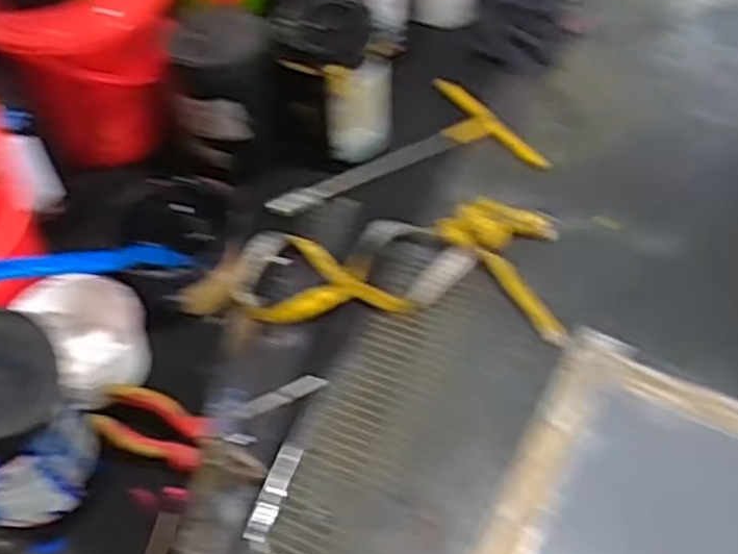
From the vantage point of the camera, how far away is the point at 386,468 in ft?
2.163

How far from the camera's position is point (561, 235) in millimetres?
811

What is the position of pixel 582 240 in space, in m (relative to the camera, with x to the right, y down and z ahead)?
(0.212, -0.036, 0.805)

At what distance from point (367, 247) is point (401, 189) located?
0.349ft

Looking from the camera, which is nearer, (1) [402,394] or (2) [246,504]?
(2) [246,504]

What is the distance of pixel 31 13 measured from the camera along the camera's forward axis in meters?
0.775

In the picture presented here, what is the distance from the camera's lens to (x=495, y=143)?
891 mm

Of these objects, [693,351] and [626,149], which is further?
[626,149]

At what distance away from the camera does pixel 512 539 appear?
1.839 feet

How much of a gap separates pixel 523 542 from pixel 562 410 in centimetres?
12.8

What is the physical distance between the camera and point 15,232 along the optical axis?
0.688m

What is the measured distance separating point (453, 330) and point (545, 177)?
22.6 centimetres

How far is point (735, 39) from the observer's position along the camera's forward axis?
3.253ft

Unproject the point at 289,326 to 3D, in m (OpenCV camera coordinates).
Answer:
(-0.076, 0.048, 0.755)

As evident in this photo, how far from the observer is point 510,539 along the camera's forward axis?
1.838 ft

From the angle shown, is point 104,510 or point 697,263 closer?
point 104,510

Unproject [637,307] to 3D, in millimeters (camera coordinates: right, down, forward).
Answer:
(255, 30, 773)

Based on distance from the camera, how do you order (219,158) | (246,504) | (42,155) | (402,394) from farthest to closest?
(219,158) > (42,155) > (402,394) > (246,504)

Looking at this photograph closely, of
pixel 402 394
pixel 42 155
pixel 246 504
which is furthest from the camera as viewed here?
pixel 42 155

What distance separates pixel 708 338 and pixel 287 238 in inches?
16.31

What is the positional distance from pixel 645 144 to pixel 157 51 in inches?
21.01

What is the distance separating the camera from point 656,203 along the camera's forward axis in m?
0.843

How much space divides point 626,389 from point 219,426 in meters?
0.347
